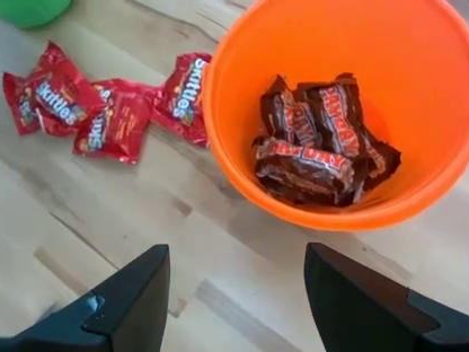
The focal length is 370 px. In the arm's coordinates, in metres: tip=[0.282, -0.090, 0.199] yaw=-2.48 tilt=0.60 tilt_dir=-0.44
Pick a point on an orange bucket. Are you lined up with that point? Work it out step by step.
Orange bucket: at (348, 102)
Where the gripper would land, going straight down: (297, 261)
Offset right in the picture ≈ 0.045 m
Offset up in the picture ≈ 0.117 m
Picture right, in the arm's axes = (cos(yaw), sin(yaw)) = (cos(-2.48), sin(-2.48)) = (-0.789, -0.614)
Picture up, in the arm's axes = (-sin(yaw), cos(yaw)) = (0.614, -0.789)
Move = offset right * picture right + offset up * picture up = 0.045 * (-0.789, -0.614) + 0.117 * (0.614, -0.789) = (0.036, -0.120) m
Target = tip + move = (0.282, -0.090) + (0.036, -0.120) = (0.318, -0.210) m
Length of the move = sqrt(0.036^2 + (-0.120)^2) = 0.125 m
Lined up (within 0.02 m)? 0.125 >= 0.02, so no
